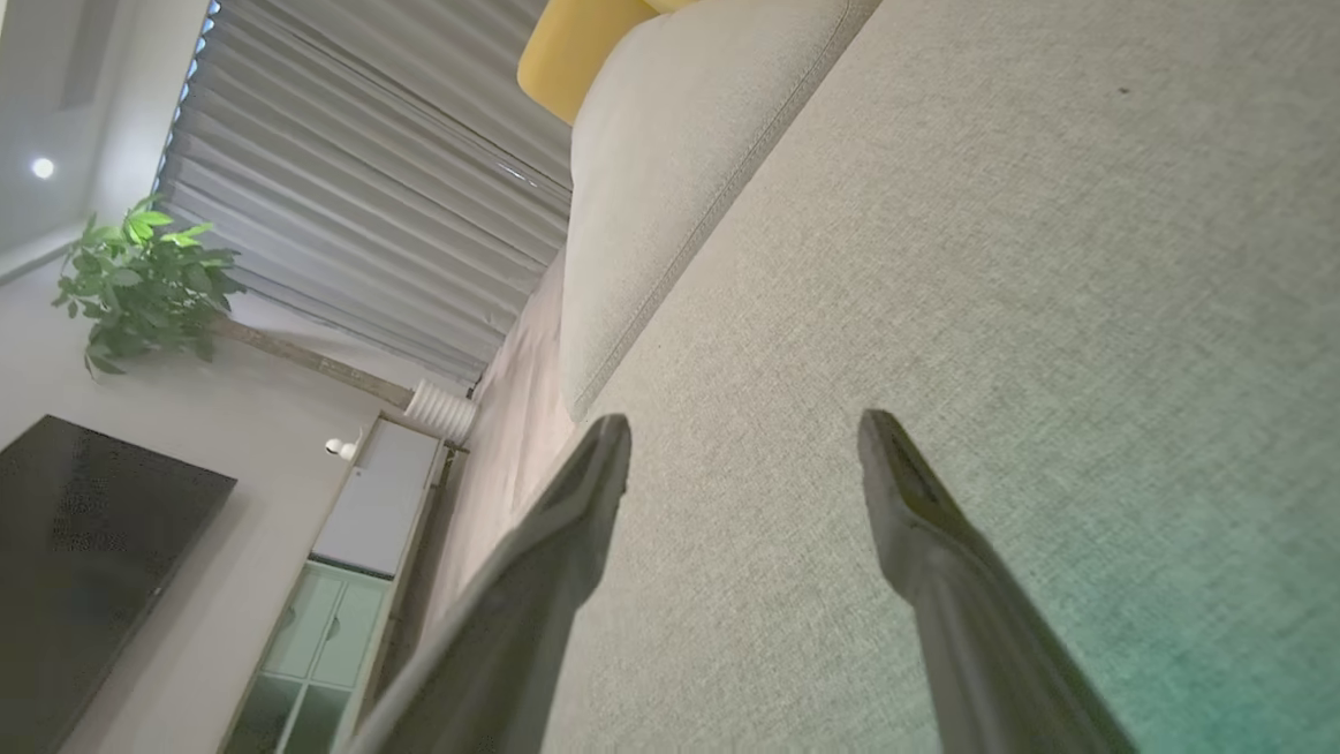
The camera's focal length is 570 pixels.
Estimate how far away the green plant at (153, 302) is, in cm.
260.1
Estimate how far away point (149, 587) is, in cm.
191.4
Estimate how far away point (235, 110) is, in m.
2.91
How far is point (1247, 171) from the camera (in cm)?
12.0
